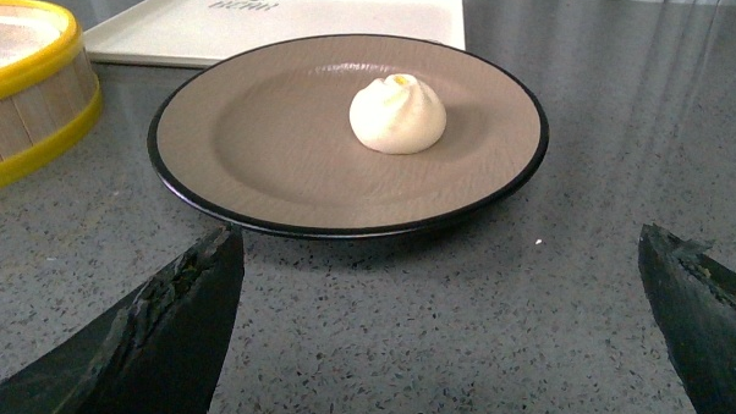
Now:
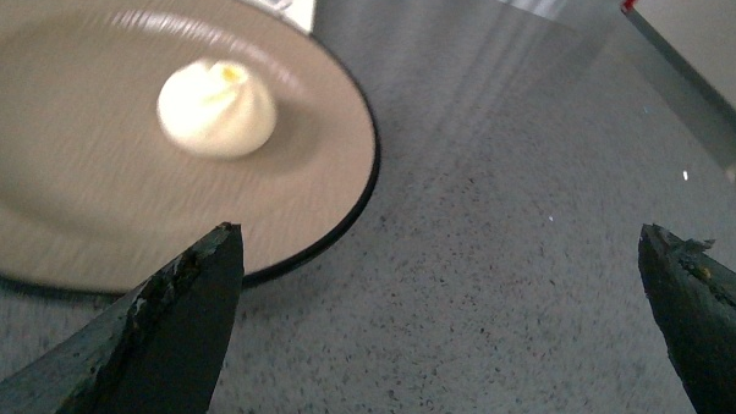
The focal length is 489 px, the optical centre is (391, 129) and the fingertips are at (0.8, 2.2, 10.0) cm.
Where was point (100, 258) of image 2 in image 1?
[325, 215]
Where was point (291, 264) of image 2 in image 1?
[479, 207]
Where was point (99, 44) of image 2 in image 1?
[301, 92]
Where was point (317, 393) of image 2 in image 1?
[528, 340]
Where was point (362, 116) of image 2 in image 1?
[524, 99]
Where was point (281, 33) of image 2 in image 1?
[438, 53]
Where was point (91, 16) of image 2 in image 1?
[292, 74]
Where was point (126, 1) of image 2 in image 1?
[315, 60]
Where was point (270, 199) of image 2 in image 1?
[453, 173]
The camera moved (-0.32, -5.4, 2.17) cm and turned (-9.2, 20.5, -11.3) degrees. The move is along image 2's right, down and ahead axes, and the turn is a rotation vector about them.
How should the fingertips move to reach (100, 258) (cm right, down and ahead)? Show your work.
Match in image 1: (325, 215)
Lens distortion: small
Without the rotation = (325, 215) rotated by (9.2, -20.5, 11.3) degrees = (122, 106)
Parallax in y = 106 - 258 = -152 px
Pixels from centre = 106 - 129 = -23 px
Depth = (focal length * move down - pixels from centre * move ahead) / parallax = (489 * (-5.4) - (-23) * 2.17) / (-152) = (-2640.6 - (-49.91)) / (-152) = -2590.69 / (-152) = 17.0 cm
Right of the camera ~ -10.3 cm
Down from the camera ~ 4.6 cm
From the fingertips = (right, down, depth) - fingertips = (-10.3, 4.6, 17.0) - (0.8, 2.2, 10.0) = (-11.1, 2.4, 7.0) cm
Is that point where the fingertips would close? no
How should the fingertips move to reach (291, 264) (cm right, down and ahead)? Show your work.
Match in image 1: (479, 207)
Lens distortion: small
Without the rotation = (479, 207) rotated by (9.2, -20.5, 11.3) degrees = (294, 126)
Parallax in y = 126 - 264 = -138 px
Pixels from centre = 126 - 129 = -3 px
Depth = (focal length * move down - pixels from centre * move ahead) / parallax = (489 * (-5.4) - (-3) * 2.17) / (-138) = (-2640.6 - (-6.51)) / (-138) = -2634.09 / (-138) = 19.1 cm
Right of the camera = (x - centre x) * depth / focal length = (291 - 391) * 19.1 / 489 = -3.9 cm
Down from the camera = (y - centre y) * depth / focal length = (264 - 129) * 19.1 / 489 = 5.3 cm
From the fingertips = (right, down, depth) - fingertips = (-3.9, 5.3, 19.1) - (0.8, 2.2, 10.0) = (-4.7, 3.1, 9.1) cm
Is that point where the fingertips would close? no
